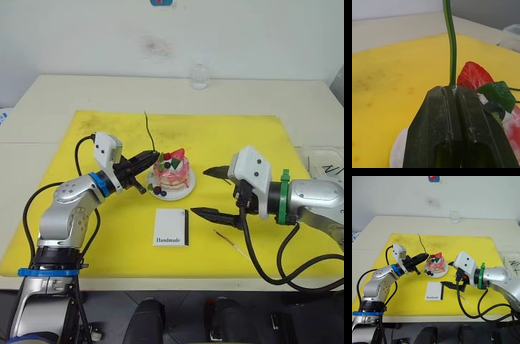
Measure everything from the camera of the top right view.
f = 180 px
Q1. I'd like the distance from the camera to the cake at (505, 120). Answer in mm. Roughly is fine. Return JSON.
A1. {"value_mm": 118}

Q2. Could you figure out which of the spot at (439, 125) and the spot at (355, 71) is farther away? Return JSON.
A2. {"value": "spot at (355, 71)"}

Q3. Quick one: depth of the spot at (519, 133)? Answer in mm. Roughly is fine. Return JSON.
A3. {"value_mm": 120}

